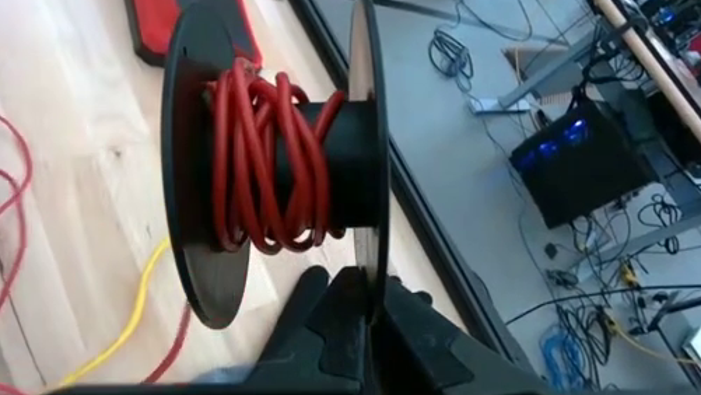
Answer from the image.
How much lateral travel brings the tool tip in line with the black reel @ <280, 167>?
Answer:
Estimate: 0.8 in left.
